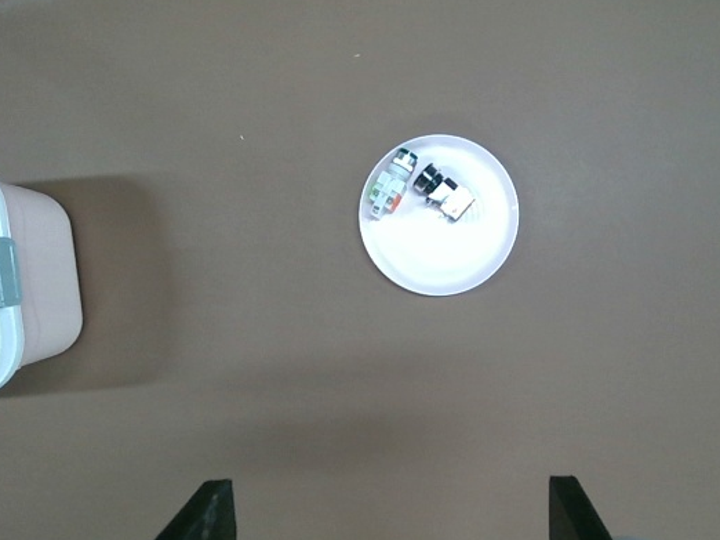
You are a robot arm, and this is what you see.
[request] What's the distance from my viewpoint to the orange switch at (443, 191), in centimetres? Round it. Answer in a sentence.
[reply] The depth of the orange switch at (443, 191) is 62 cm.
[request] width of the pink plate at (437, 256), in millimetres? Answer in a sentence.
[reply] The span of the pink plate at (437, 256) from edge to edge is 185 mm.
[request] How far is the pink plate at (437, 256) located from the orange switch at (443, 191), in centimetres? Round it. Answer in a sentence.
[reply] The orange switch at (443, 191) lies at a distance from the pink plate at (437, 256) of about 8 cm.
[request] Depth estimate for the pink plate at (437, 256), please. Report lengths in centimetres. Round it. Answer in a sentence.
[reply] Along the camera's viewing axis, the pink plate at (437, 256) is 63 cm out.
